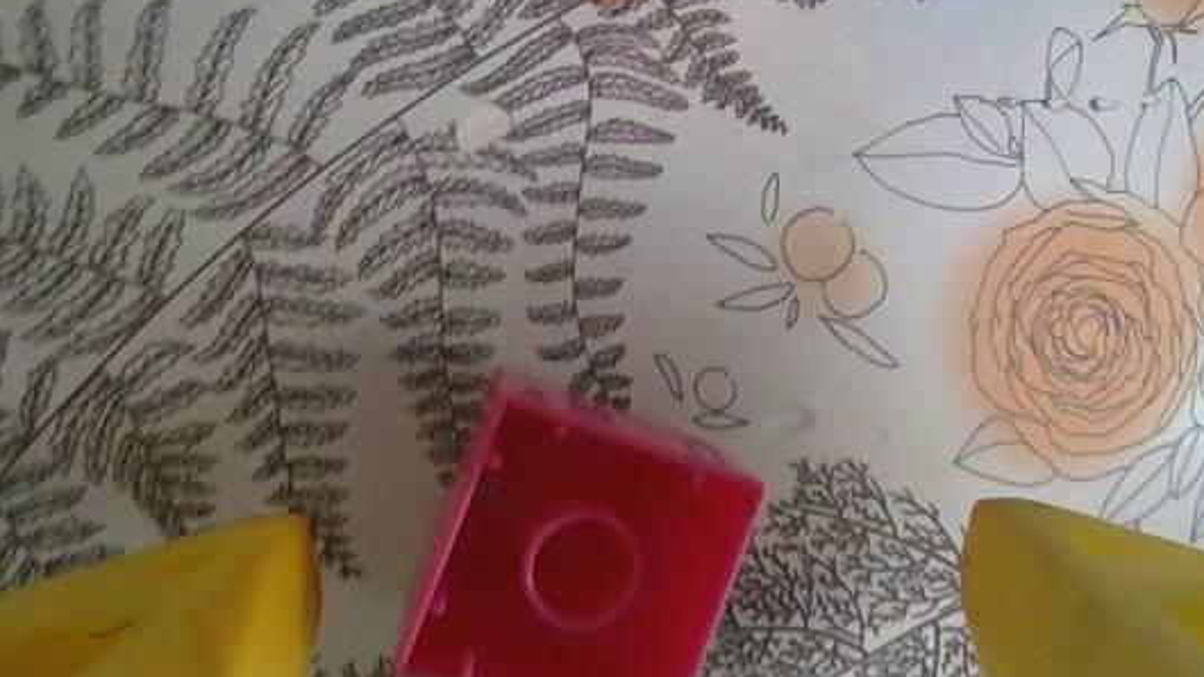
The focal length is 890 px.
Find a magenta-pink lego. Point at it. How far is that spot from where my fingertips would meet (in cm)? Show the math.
Where the fingertips would meet: pixel (640, 552), depth ≈ 9.4 cm
Magenta-pink lego: pixel (573, 584), depth ≈ 9.6 cm
Ahead = object depth − fingertip depth = 9.6 − 9.4 = 0.2 cm
Right of the fingertips ≈ -0.7 cm
Down from the fingertips ≈ 0.4 cm
Distance = √(ahead² + right² + down²) = √(0.2² + (-0.7)² + 0.4²) = 0.8 cm
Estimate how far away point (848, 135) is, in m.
0.124
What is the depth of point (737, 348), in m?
0.121
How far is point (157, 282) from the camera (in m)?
0.109
